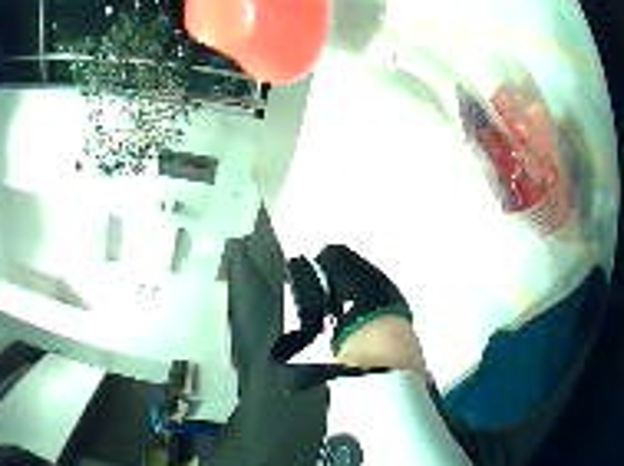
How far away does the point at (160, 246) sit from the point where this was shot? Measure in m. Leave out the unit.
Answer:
3.357
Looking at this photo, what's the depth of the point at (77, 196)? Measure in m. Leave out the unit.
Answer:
2.452
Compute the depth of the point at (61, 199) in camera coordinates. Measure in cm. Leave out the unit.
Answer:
235.3
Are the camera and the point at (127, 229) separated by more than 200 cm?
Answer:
Yep
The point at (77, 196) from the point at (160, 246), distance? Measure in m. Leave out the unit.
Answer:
1.465
